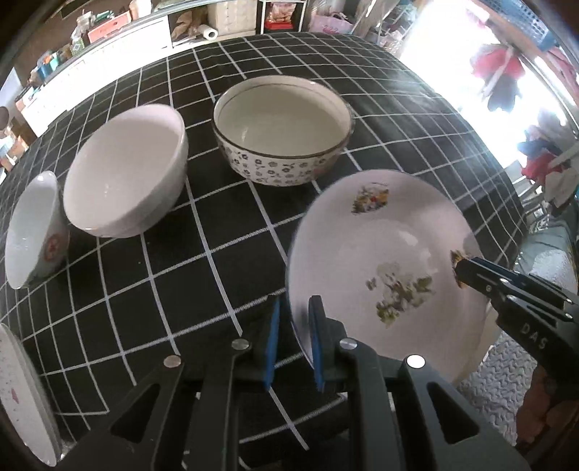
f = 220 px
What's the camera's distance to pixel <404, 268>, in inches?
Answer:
Approximately 6.4 inches.
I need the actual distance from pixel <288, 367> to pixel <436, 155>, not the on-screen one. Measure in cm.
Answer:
Just about 29.2 centimetres.
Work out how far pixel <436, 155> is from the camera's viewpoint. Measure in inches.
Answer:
That's 9.0 inches.
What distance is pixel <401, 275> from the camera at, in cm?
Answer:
Approximately 15.9 centimetres.
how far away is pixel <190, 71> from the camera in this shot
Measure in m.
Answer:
Its depth is about 0.233 metres.
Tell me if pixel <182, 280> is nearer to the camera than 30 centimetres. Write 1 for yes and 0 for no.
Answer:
1
